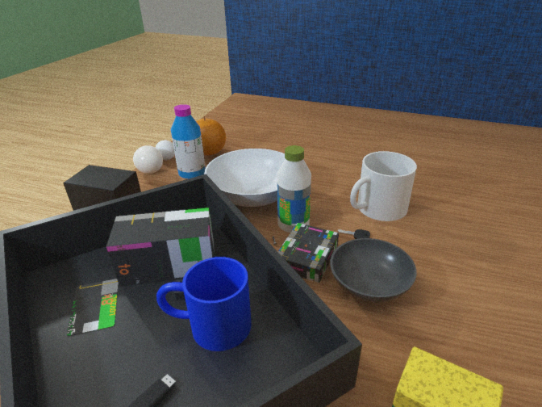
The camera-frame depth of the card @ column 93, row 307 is 53.4cm.
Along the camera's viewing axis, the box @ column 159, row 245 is 53.4cm out.
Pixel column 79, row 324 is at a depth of 51.1cm.
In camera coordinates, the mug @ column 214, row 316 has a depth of 43.7cm.
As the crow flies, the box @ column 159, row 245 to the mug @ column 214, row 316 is 14.6cm.
